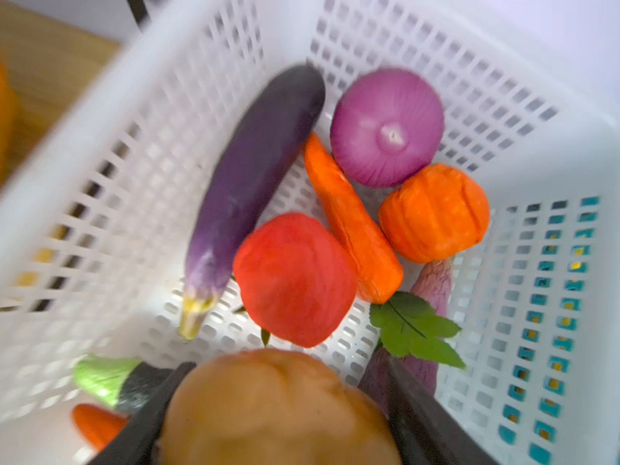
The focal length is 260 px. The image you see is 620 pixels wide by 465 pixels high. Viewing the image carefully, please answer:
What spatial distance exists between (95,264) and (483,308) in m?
0.239

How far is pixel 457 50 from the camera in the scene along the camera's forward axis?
0.553 ft

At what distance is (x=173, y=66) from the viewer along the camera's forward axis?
0.119 meters

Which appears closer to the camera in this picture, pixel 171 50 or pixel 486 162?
pixel 171 50

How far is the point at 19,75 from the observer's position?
17.7 centimetres

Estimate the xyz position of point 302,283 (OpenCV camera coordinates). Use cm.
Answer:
(-0.5, 2.4, 13.2)

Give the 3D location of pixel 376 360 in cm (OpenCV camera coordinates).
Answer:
(4.4, 8.3, 18.7)

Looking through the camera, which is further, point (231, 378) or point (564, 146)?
point (564, 146)

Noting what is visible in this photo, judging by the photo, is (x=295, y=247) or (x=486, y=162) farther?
(x=486, y=162)

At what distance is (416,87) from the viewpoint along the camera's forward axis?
0.164 m

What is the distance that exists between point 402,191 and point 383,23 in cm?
10.3

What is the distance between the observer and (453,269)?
21.7 cm

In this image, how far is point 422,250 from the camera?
0.180 metres

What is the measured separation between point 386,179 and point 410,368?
4.60 inches

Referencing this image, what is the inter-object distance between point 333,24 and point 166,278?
20.6cm

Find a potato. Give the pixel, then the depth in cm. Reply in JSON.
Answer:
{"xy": [278, 415], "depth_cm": 6.4}

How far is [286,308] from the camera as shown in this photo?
0.432 ft

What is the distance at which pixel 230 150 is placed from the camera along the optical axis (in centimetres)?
17.3
